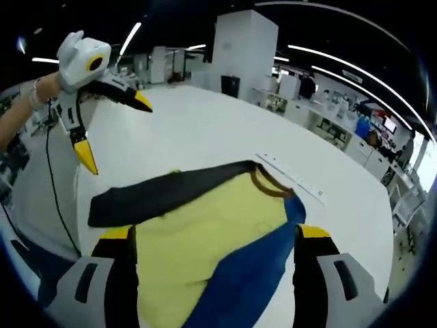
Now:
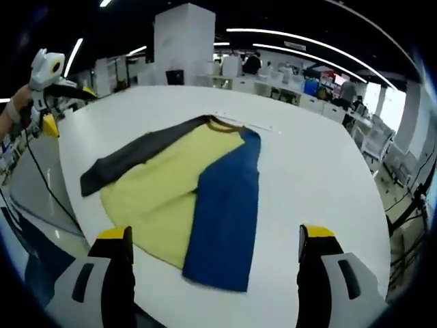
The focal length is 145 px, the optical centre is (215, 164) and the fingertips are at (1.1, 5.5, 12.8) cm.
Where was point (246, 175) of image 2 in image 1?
[270, 275]
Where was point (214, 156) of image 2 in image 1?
[245, 236]
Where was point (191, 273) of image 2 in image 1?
out of view
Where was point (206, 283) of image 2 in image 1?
out of view
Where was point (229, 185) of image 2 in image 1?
[246, 283]
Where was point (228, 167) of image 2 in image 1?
[254, 260]
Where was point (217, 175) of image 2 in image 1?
[239, 267]
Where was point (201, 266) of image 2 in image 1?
out of view
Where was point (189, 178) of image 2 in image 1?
[206, 259]
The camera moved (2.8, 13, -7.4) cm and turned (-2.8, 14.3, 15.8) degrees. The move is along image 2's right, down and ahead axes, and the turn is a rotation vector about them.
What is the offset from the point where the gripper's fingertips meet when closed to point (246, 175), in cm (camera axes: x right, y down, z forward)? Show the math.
Match in image 1: (270, 275)
Lens distortion: too large to triangulate
Estimated depth ≈ 28.4 cm
Right of the camera ≈ 6.3 cm
Down from the camera ≈ 2.2 cm
Offset = (right, down, depth) − fingertips = (6.3, 2.2, 28.4) − (1.1, 5.5, 12.8) = (5.2, -3.3, 15.6) cm
Between the fingers? no
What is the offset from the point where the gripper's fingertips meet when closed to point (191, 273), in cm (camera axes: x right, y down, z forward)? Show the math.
Match in image 1: out of view, so can't triangulate
Estimated depth ≈ 14.4 cm
Right of the camera ≈ -3.0 cm
Down from the camera ≈ 13.8 cm
Offset = (right, down, depth) − fingertips = (-3.0, 13.8, 14.4) − (1.1, 5.5, 12.8) = (-4.1, 8.3, 1.6) cm
Between the fingers? no
